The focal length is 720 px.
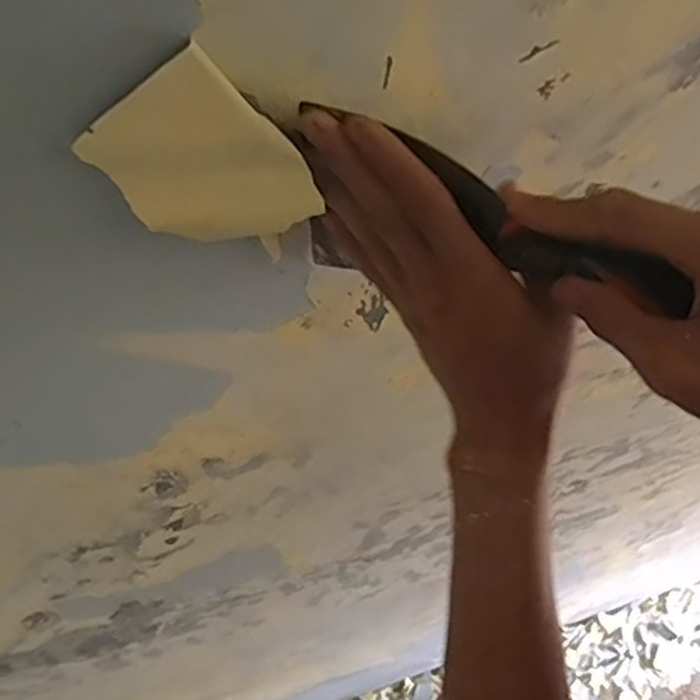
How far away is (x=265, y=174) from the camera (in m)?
0.289

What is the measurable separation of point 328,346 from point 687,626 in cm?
239.8

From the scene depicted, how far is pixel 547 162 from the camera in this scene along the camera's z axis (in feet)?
1.171

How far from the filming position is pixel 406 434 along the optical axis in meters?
0.585

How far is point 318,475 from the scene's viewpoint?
60.9cm

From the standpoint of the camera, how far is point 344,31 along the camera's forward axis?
10.61 inches

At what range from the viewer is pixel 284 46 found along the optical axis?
10.53 inches

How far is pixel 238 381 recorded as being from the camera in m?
0.446

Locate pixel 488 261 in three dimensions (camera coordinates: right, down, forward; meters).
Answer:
(0.060, -0.038, 0.308)

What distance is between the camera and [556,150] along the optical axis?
352mm

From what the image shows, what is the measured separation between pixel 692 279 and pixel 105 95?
22.1 cm

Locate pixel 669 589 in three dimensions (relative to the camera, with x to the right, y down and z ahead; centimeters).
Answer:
(110.1, 82.4, 236.6)

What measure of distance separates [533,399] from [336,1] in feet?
0.599

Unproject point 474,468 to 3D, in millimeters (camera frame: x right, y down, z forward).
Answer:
(62, 59, 350)

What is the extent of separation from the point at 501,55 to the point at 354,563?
2.358ft

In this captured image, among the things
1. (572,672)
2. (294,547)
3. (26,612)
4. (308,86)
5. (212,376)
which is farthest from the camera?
(572,672)

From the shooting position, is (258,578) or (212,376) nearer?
(212,376)

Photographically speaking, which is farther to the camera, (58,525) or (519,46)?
(58,525)

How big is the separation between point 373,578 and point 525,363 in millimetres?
738

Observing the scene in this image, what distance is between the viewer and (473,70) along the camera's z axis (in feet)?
0.981

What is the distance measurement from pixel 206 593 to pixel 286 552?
0.122 meters

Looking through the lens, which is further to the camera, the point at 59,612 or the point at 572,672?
the point at 572,672

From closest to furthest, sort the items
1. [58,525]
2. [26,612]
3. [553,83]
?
[553,83] < [58,525] < [26,612]
